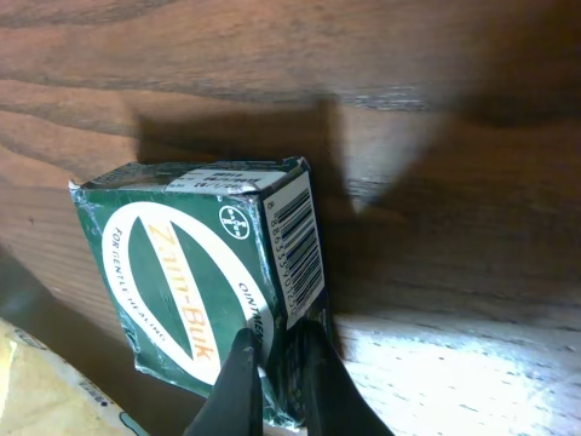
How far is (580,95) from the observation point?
62 mm

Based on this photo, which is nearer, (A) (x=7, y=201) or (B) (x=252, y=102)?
(B) (x=252, y=102)

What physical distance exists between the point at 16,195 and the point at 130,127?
3.50 inches

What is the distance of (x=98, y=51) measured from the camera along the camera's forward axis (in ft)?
0.356

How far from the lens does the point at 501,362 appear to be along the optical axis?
8.3 centimetres

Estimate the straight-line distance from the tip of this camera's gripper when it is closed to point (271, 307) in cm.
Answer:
2.4

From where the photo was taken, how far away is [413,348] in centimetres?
9.3

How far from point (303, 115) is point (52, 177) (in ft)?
0.361

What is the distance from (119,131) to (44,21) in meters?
0.041

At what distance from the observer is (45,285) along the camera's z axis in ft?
0.590

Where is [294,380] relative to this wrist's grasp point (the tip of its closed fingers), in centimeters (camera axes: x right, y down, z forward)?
(0.6, 0.2, -0.7)

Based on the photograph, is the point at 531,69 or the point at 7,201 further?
the point at 7,201

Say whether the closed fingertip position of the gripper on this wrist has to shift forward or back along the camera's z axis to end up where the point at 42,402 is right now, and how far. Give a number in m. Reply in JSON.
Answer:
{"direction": "forward", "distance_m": 0.067}

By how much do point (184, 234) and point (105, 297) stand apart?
3.73 inches

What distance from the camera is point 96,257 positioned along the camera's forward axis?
0.103 m

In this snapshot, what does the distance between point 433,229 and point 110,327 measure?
14.0 centimetres

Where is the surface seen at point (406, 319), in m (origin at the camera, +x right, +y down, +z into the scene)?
(0.026, 0.023, 0.091)

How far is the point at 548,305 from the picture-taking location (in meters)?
0.075

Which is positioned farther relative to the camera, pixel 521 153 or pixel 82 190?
pixel 82 190

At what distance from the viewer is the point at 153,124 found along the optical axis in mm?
108

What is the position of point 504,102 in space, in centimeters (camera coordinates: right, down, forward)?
(3.6, -1.9, 6.7)

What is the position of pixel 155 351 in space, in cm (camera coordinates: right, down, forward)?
(-3.8, 3.8, 11.0)

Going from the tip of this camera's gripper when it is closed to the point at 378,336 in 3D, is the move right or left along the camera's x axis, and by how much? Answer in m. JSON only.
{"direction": "right", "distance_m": 0.026}

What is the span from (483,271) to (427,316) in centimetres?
1.7

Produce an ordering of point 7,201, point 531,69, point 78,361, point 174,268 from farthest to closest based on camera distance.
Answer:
point 78,361
point 7,201
point 174,268
point 531,69

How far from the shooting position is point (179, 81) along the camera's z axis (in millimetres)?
98

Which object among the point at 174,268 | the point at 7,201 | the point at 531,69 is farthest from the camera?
the point at 7,201
